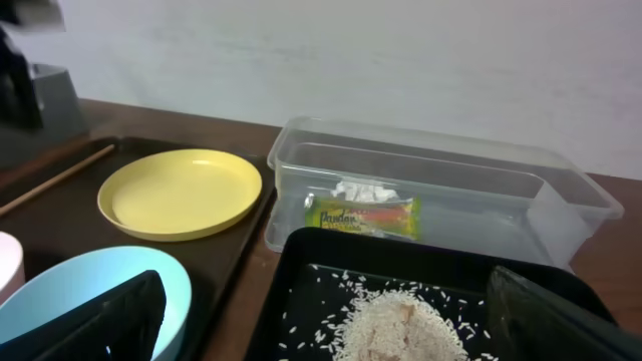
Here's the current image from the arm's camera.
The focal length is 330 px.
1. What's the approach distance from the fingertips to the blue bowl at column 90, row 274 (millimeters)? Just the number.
124
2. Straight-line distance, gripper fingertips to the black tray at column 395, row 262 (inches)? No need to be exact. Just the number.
9
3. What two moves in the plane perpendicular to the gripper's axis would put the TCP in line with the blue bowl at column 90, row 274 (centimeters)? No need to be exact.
18 to the left; 10 down
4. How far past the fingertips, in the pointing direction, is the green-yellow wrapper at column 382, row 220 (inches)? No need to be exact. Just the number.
9
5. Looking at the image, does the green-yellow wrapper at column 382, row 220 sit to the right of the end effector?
yes
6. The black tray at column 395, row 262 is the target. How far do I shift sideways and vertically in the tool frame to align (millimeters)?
72 to the right; 127 down
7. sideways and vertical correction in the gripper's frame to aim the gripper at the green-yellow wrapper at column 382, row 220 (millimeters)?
69 to the right; 119 down
